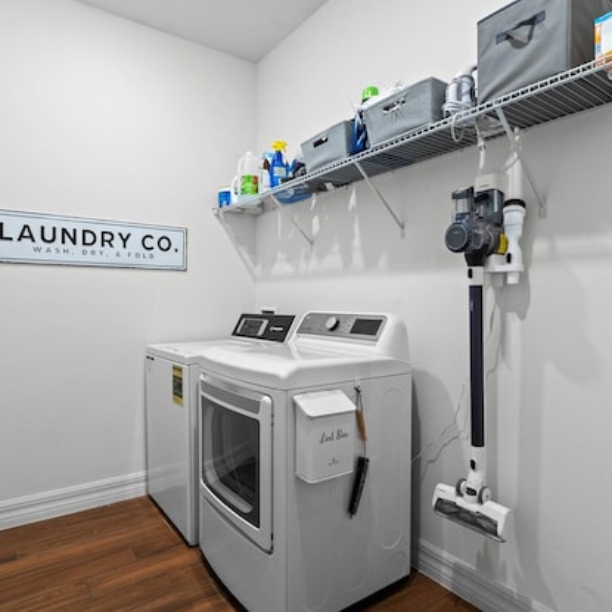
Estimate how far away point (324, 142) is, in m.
2.034
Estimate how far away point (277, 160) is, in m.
2.469
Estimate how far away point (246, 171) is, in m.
2.747
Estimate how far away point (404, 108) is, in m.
1.653
